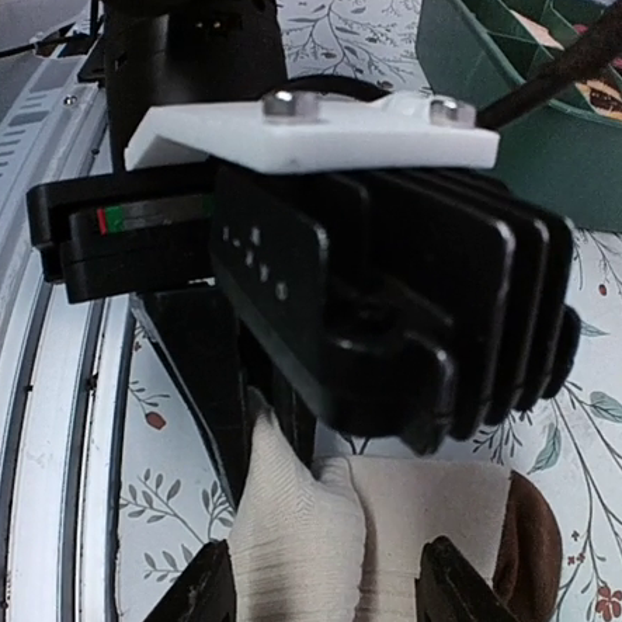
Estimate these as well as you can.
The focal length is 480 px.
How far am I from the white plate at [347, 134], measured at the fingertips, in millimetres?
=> 84 mm
